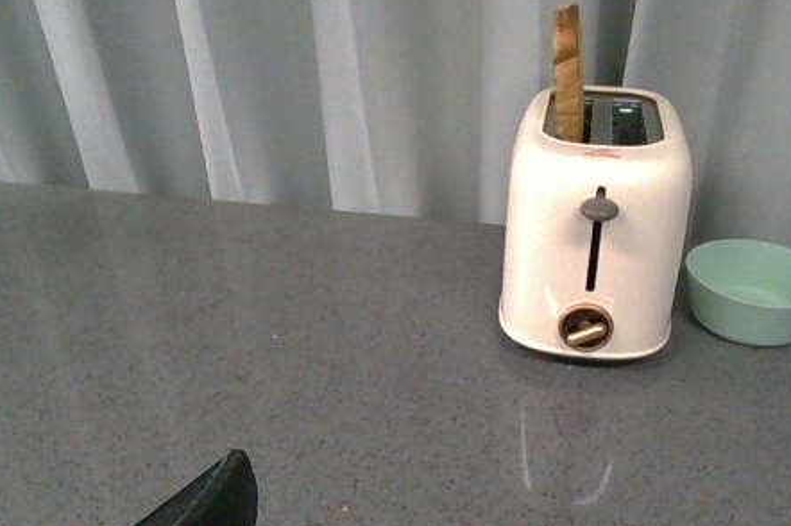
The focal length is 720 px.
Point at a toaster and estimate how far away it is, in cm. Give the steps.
Location: (600, 204)
Opposite edges: (507, 215), (685, 231)
Span in the image = sqrt((685 - 507)^2 + (231 - 215)^2) = 179 px
Actual span ≈ 12.4 cm
Distance from the camera = focal length * actual span / span in the image = 720 * 12.4 / 179 = 49.9 cm
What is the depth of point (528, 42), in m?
0.643
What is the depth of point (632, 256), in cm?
48.7
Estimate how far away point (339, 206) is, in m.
0.802
